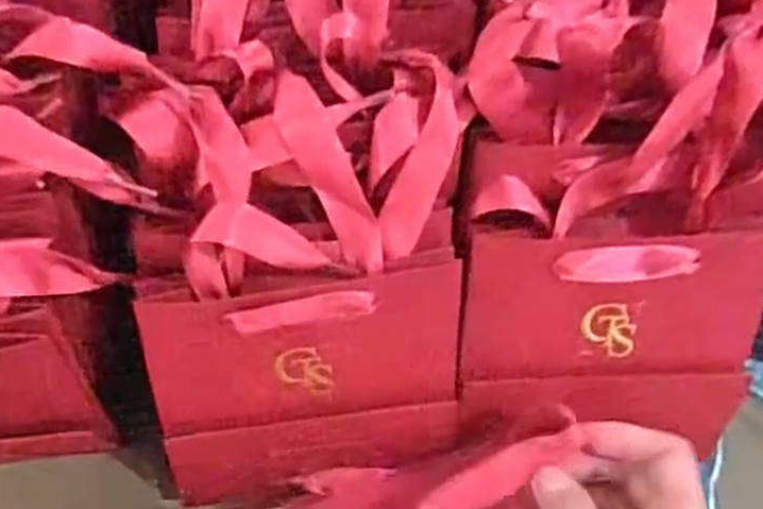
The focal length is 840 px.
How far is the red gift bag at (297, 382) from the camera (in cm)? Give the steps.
Edge pixels: (143, 359), (458, 359)
True size ≈ 14.6 cm
Size in the image = 458 - 143 = 315 px
Distance = focal length * true size / size in the image = 840 * 14.6 / 315 = 38.9 cm
